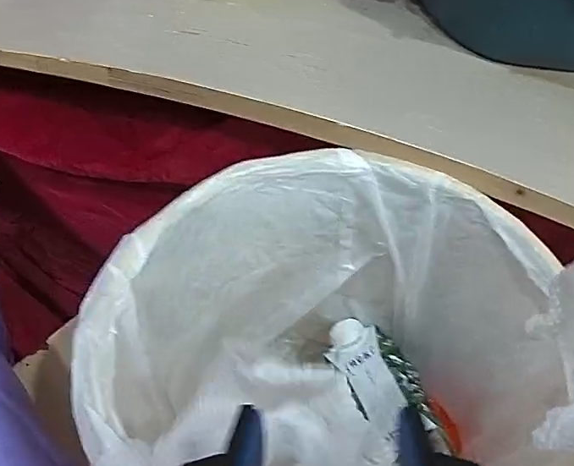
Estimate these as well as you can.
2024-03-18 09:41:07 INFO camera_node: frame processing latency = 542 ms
**Question:** Along the viewing direction, how far away is the counter @ column 328, row 72 (cm)? Digits only.
**Answer:** 34.7

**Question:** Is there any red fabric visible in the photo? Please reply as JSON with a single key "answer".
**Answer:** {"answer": "yes"}

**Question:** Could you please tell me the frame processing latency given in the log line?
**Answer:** It is 542 ms.

**Question:** Which object has the greater depth, pixel column 129, row 179 or pixel column 563, row 211?
**Answer:** pixel column 129, row 179

**Question:** Roughly how much farther back than pixel column 510, row 281 is pixel column 321, row 64 (cm)? Digits only.
**Answer:** 6.7

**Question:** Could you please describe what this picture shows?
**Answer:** A round bin lined with a white plastic bag holds a carton with a white cap and some other items, next to a light-coloured wooden surface with dark red fabric beneath it.

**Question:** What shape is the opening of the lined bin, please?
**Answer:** The opening of the bin is round.

**Question:** How far is the white plastic bag @ column 192, row 317 from where the picture was taken (cm)? Digits only.
**Answer:** 31.1

